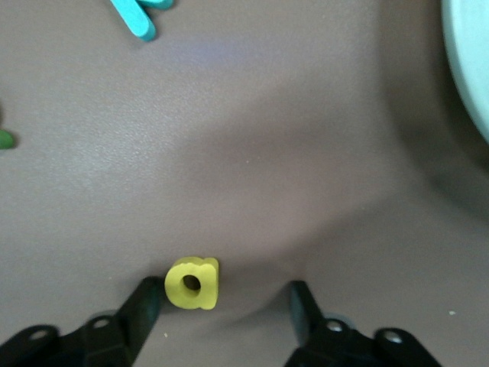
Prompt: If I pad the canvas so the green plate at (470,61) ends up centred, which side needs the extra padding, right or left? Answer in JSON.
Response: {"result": "right"}

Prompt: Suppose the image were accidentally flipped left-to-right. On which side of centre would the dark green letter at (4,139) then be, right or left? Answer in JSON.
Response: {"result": "right"}

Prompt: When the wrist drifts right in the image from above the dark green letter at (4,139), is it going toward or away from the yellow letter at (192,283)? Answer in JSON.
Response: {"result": "toward"}

